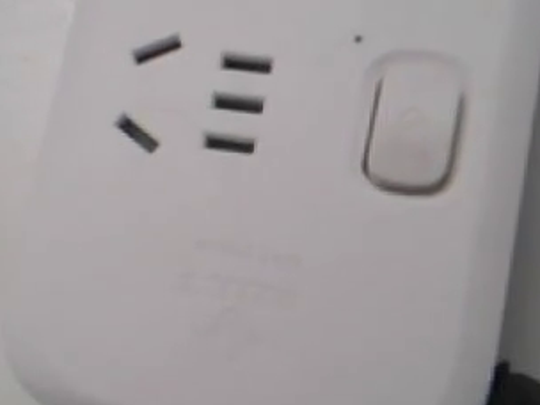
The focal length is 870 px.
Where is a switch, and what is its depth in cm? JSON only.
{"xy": [414, 128], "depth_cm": 11.2}
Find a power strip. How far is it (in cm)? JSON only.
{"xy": [265, 262], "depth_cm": 11.1}
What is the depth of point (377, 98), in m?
0.114
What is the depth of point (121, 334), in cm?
11.3
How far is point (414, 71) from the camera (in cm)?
11.3
